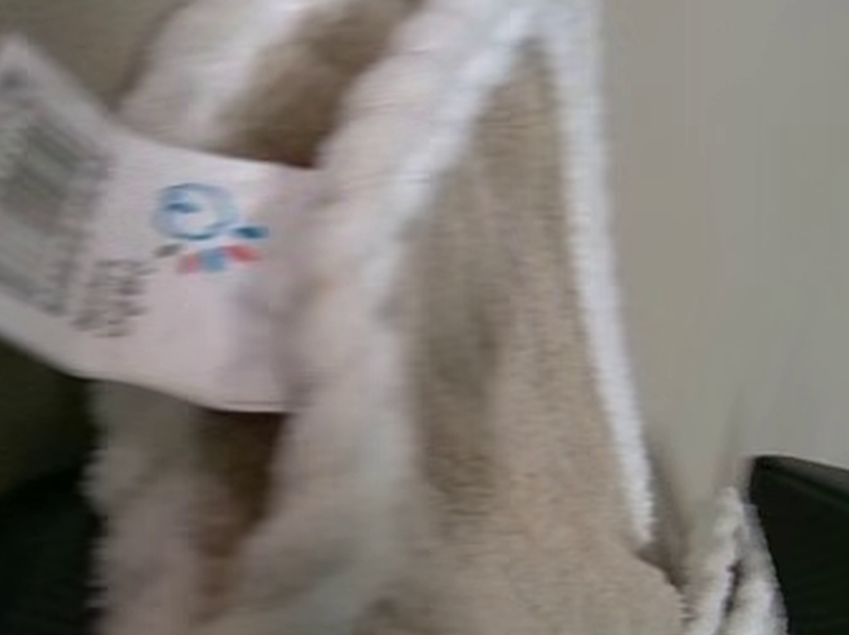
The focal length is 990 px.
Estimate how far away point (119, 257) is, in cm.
8.2
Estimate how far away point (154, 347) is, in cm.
8.1
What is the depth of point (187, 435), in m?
0.08
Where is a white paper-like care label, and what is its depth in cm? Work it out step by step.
Pixel: (116, 254)
Opposite edges: (68, 373), (171, 147)
Apparent size = √((171 - 68)² + (373 - 147)²) = 248 px
True size ≈ 2.2 cm
Distance from the camera = focal length · true size / apparent size = 990 · 2.2 / 248 = 8.8 cm
